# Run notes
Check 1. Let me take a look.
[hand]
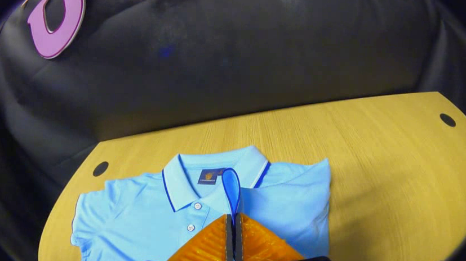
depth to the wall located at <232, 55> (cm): 28.9
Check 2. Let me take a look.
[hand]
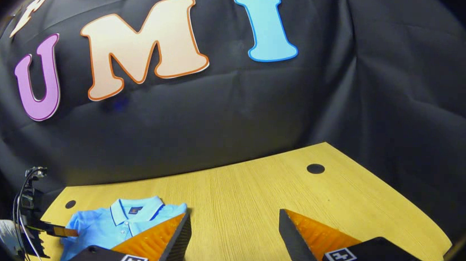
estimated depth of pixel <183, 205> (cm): 37.1
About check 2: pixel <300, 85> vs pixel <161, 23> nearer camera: pixel <161, 23>
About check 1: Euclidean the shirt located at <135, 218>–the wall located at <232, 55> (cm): 33.9
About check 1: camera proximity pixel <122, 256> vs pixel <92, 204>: pixel <122, 256>
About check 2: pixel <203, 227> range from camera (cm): 32.2
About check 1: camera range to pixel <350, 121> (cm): 28.3
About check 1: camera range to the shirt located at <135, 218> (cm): 21.1
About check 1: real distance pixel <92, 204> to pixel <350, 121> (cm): 52.1
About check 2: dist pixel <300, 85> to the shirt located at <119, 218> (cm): 70.4
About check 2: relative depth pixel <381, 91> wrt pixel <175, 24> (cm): 15.0
